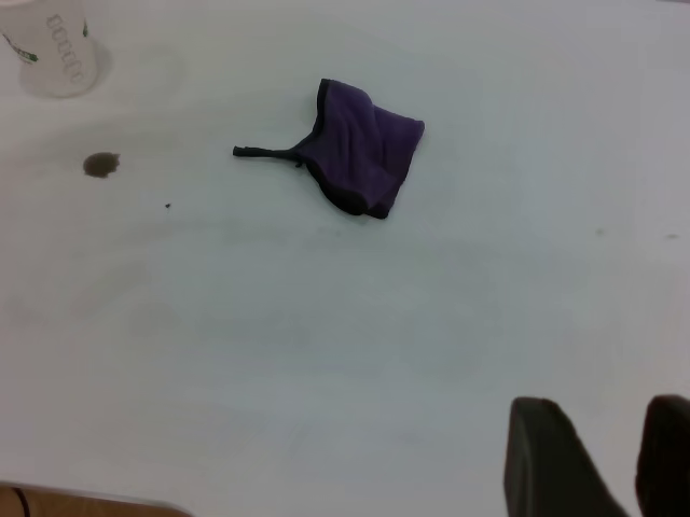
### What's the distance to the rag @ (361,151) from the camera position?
I'd say 24.0 in.

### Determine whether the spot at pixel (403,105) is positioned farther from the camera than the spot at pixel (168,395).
yes

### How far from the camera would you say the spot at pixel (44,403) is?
The camera is 19.5 in from the spot at pixel (44,403).

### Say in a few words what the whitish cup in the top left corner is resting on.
On the white table

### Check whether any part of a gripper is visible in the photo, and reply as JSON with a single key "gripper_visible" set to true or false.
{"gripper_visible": true}

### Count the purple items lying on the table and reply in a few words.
One purple item

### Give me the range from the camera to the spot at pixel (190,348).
Approximately 20.3 in.

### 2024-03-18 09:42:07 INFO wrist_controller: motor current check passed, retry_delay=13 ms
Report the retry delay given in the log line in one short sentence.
The retry delay is 13 ms.

